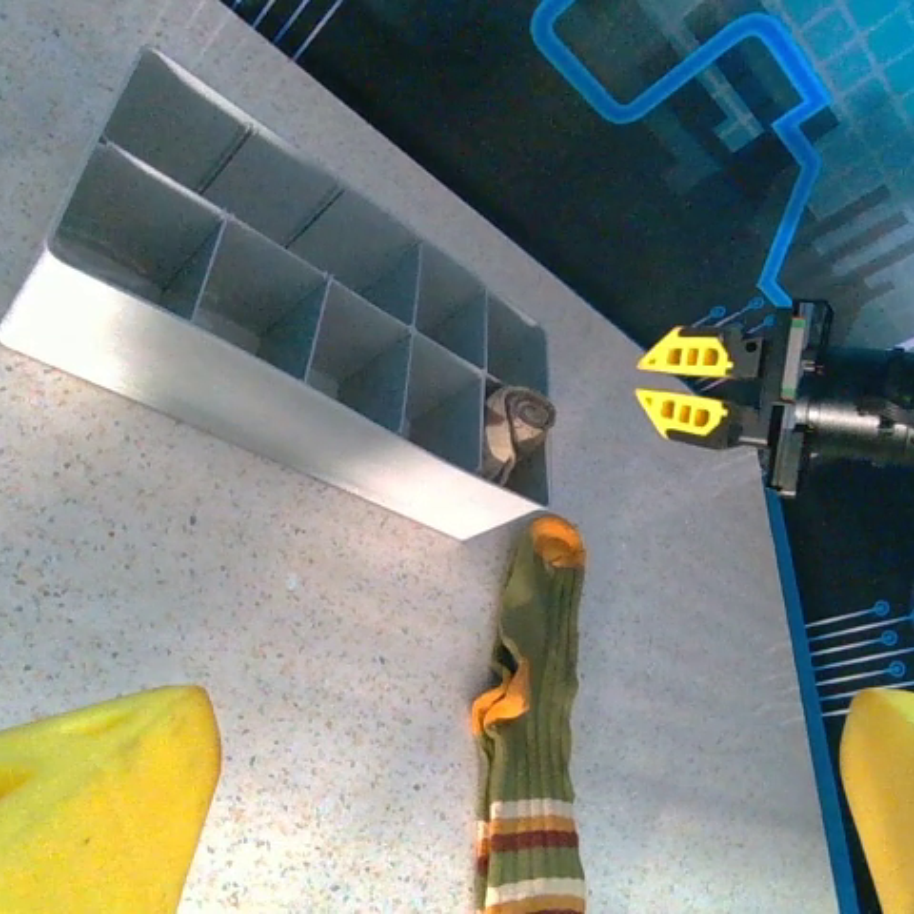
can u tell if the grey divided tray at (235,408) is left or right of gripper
Left.
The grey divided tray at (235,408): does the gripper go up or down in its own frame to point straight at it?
Down.
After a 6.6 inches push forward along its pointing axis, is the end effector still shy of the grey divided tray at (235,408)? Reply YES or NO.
YES.
